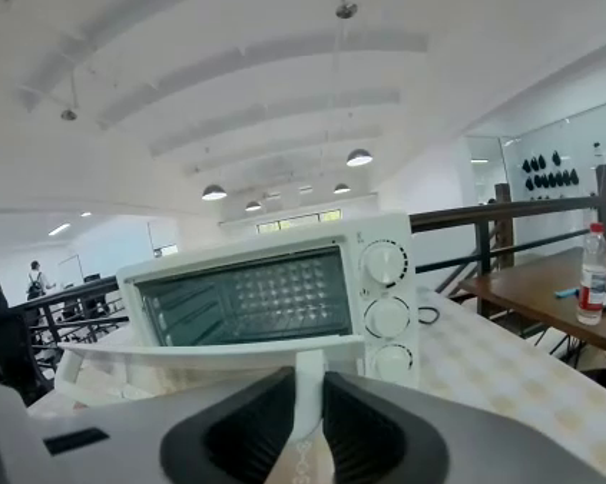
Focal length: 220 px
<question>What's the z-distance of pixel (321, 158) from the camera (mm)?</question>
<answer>It's roughly 6135 mm from the lens.</answer>
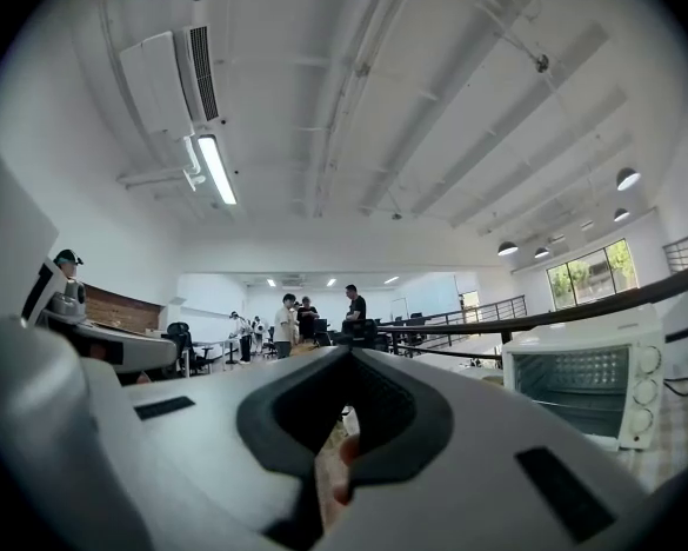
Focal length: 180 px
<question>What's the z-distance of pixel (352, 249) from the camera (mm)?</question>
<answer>It's roughly 3887 mm from the lens.</answer>
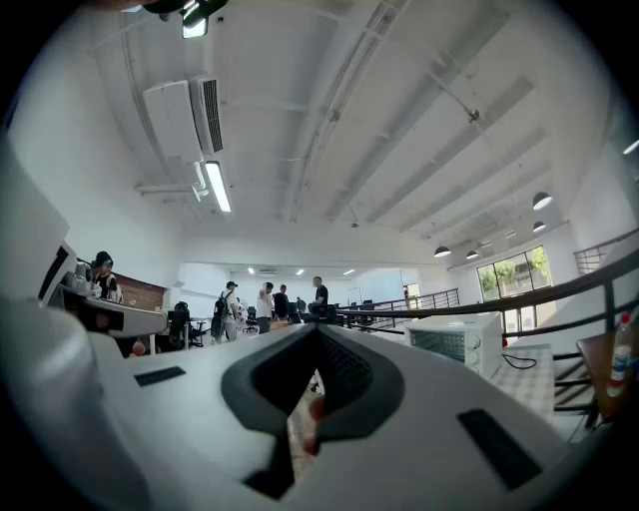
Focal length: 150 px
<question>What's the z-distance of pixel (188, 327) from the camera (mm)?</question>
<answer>It's roughly 2460 mm from the lens.</answer>
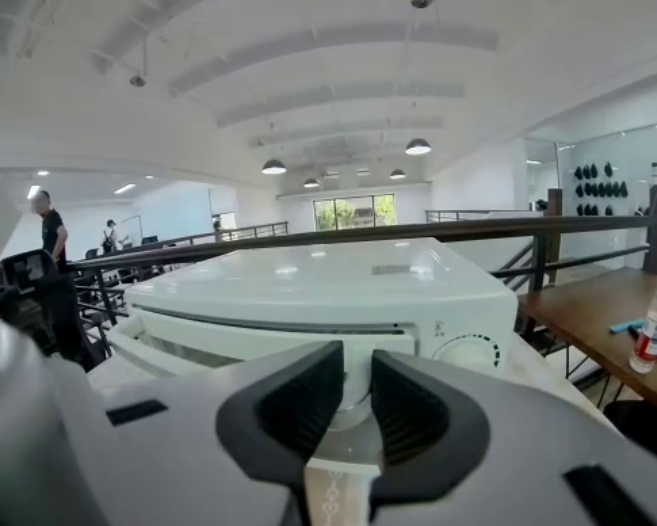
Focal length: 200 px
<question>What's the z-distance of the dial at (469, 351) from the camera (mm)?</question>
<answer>It's roughly 111 mm from the lens.</answer>
